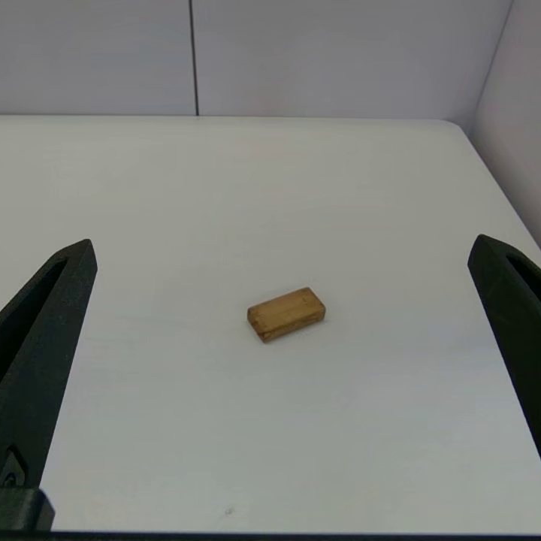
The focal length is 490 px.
What's the span of the reddish-brown rectangular slab along its longest direction? Answer in metres.
=> ~0.062 m
In this picture, how far from the camera is the reddish-brown rectangular slab? Answer in metres.
=> ~0.402 m
Quick check: width of the reddish-brown rectangular slab? Answer in metres.
=> ~0.032 m
